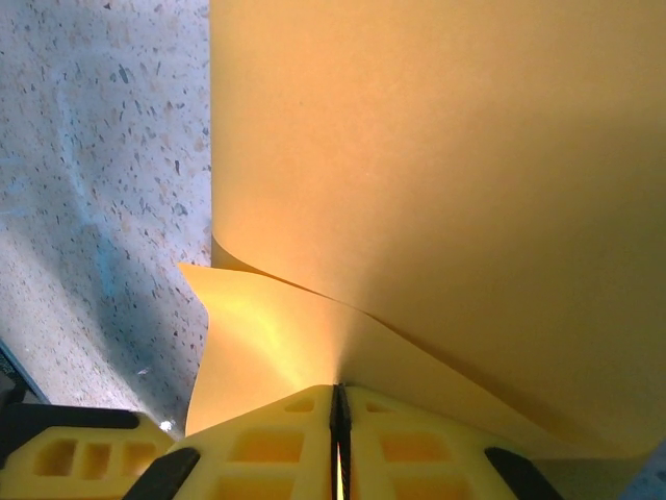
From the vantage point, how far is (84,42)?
4.53 inches

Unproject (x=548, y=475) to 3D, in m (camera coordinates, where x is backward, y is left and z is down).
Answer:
(-0.066, -0.035, 0.036)

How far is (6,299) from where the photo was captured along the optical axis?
0.292 m

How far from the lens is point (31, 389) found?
344 mm

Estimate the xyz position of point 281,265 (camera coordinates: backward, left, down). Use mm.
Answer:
(-90, 12, 2)

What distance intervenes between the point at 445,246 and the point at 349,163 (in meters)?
0.022

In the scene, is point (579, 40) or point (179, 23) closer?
point (579, 40)

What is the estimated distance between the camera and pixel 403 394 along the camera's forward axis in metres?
0.080

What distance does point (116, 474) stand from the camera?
12.5 centimetres

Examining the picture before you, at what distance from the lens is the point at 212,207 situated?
0.101m

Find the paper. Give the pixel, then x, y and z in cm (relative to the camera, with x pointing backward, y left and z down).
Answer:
[437, 177], at (-6.3, -1.6, -1.2)

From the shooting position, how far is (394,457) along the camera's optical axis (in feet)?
0.228

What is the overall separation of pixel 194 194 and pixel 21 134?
0.396 feet

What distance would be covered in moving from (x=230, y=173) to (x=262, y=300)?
1.20 inches

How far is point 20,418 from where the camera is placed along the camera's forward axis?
12.3 cm

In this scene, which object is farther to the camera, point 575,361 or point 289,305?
point 289,305

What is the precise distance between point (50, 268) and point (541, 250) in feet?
0.739

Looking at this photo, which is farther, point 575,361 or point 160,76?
point 160,76
